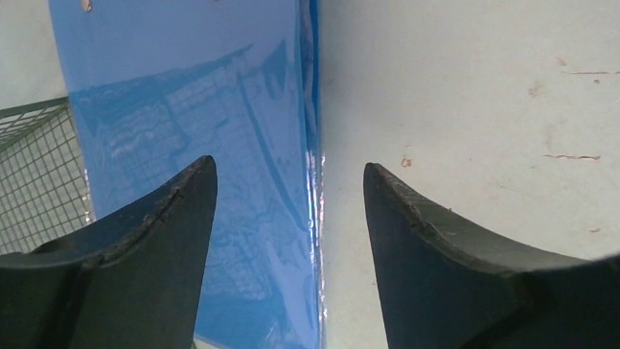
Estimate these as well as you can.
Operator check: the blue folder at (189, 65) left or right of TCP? left
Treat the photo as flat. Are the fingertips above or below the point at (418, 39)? In the photo, the fingertips are below the point at (418, 39).
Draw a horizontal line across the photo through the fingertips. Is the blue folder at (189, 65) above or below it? The blue folder at (189, 65) appears above the fingertips in the photo.
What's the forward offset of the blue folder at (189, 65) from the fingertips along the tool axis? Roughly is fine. That'd be 0.06 m.
